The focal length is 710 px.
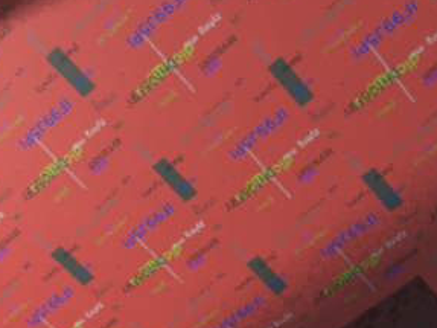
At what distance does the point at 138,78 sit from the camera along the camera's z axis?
3.348ft

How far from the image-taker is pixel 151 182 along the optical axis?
1.076 m

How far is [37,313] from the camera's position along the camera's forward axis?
3.757ft

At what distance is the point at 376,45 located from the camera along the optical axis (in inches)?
40.40

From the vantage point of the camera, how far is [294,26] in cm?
101.0

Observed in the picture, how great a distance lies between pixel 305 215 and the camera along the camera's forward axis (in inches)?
43.73

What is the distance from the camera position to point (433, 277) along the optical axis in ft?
3.810
